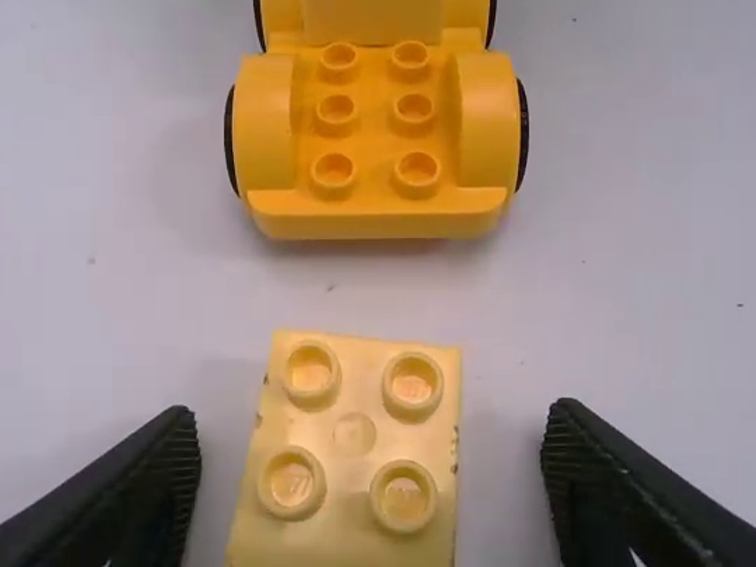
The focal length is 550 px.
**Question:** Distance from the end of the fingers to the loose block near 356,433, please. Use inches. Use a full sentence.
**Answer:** The distance separating the loose block near 356,433 from the fingertips is 0.5 inches.

